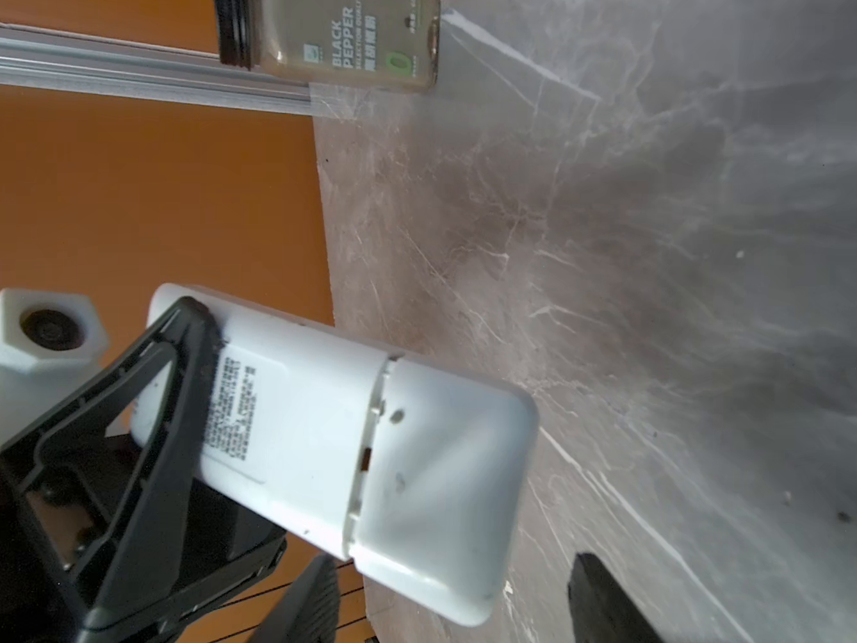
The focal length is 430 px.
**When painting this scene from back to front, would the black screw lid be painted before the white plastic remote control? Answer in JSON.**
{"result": "yes"}

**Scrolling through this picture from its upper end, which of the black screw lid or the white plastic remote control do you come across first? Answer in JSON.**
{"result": "the black screw lid"}

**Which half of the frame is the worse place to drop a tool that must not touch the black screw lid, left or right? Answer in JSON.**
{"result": "left"}

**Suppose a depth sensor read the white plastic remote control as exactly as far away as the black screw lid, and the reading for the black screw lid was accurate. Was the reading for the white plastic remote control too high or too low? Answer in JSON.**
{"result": "too high"}

